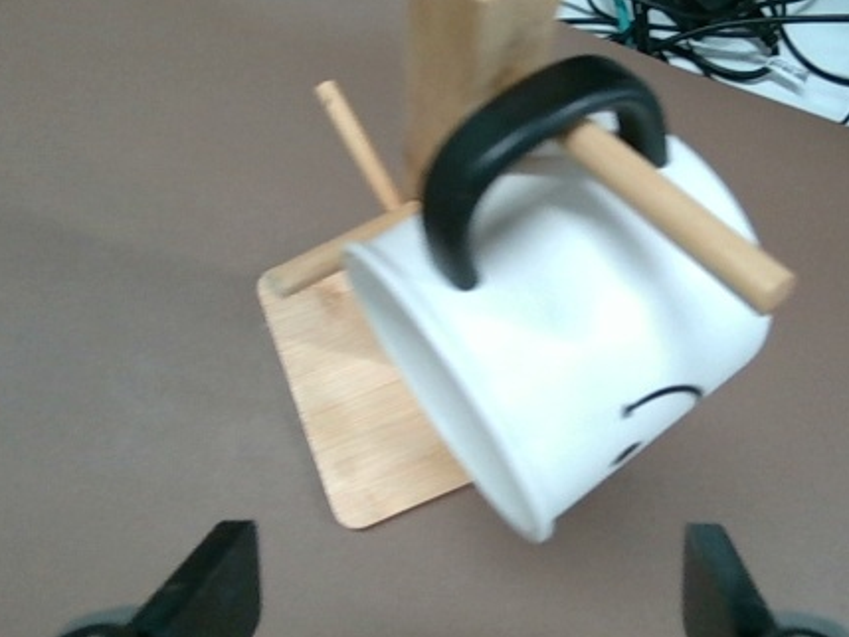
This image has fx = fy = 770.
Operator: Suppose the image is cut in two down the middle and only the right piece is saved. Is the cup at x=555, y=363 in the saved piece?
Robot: yes
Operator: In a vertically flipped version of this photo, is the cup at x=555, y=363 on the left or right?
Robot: right
